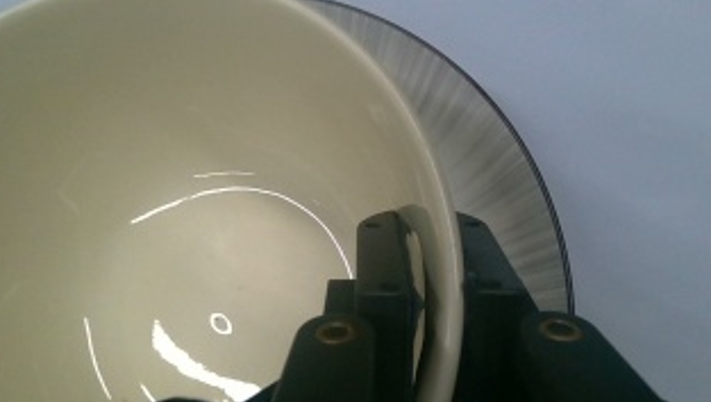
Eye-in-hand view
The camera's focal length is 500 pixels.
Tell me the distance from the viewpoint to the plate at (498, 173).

The camera sees the plate at (498, 173) at a depth of 129 mm.

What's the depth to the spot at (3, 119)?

The distance from the camera to the spot at (3, 119) is 137 mm.

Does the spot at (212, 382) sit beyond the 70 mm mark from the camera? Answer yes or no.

yes

